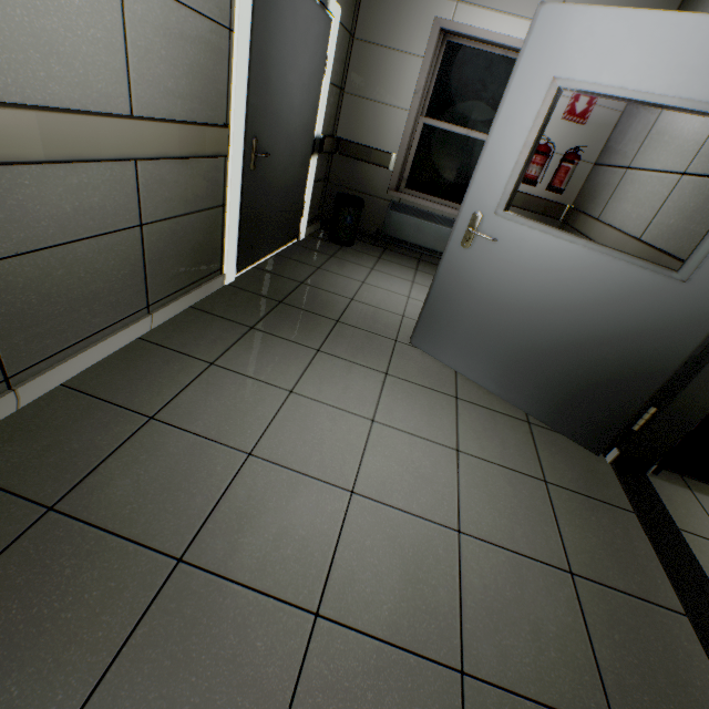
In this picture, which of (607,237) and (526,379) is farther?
(607,237)

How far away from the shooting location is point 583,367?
210 centimetres

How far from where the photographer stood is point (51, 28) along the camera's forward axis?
47.9 inches

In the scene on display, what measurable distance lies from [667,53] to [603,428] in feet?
6.07

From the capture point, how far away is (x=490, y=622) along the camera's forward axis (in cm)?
129

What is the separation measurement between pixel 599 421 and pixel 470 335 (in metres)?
0.92

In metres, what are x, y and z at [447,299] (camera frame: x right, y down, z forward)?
(0.65, -0.39, 2.51)

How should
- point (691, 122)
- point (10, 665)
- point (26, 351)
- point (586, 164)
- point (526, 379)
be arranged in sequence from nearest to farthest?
point (10, 665) < point (26, 351) < point (526, 379) < point (691, 122) < point (586, 164)

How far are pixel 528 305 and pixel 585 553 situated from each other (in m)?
1.34

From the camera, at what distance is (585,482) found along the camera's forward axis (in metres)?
2.02

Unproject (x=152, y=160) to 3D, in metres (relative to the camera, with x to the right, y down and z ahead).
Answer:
(-1.00, -0.96, 1.75)

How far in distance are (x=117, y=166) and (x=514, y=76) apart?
6.75 ft

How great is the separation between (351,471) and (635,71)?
88.7 inches

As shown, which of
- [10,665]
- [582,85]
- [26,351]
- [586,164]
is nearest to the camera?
[10,665]

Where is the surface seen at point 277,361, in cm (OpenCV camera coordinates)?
(-49, 5, 226)

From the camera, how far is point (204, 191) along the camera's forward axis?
231cm

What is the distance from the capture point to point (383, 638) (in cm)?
117

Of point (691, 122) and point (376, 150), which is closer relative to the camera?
point (691, 122)

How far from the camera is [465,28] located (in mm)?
3686

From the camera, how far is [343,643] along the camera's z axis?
44.6 inches

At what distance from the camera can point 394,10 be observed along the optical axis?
12.3 ft

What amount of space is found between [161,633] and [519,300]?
7.52 ft

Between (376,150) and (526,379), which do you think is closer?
(526,379)
